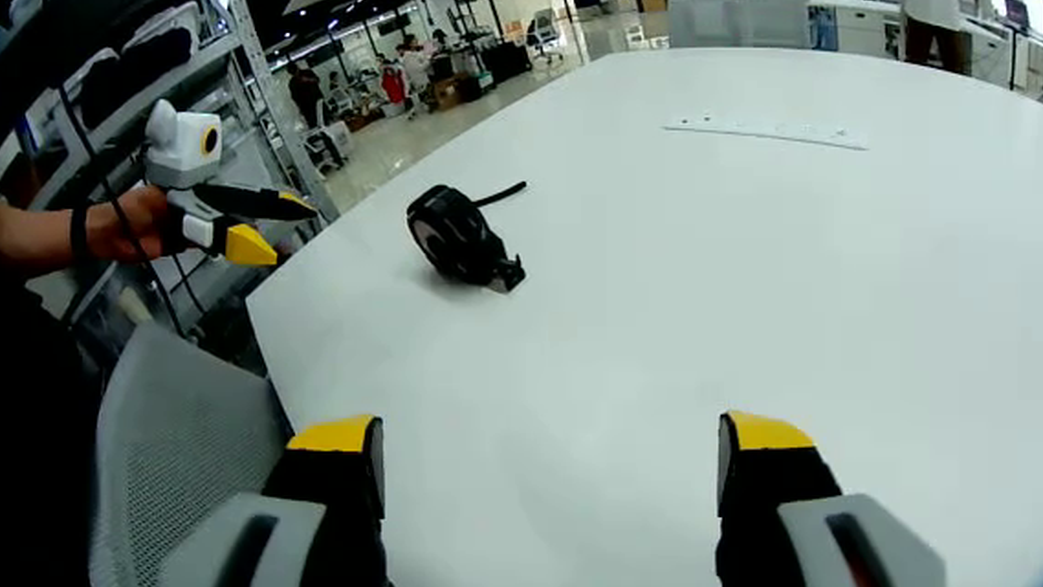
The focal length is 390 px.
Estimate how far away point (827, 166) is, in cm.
35.3
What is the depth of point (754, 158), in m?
0.405
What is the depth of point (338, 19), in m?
4.948
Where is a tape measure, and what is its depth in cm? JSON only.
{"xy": [462, 233], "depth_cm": 33.2}
